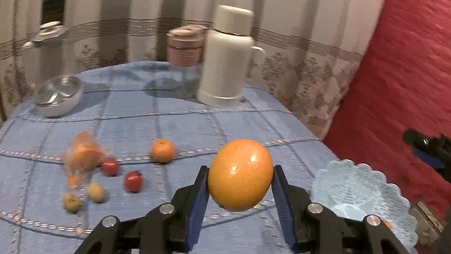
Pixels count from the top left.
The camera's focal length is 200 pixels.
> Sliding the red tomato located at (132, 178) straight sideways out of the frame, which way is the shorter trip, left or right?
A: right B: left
B
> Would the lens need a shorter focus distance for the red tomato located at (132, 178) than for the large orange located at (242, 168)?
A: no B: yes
A
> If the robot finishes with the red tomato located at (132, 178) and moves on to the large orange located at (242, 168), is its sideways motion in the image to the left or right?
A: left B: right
B
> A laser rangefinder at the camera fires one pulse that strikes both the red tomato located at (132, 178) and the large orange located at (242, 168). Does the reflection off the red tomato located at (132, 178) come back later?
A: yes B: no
A
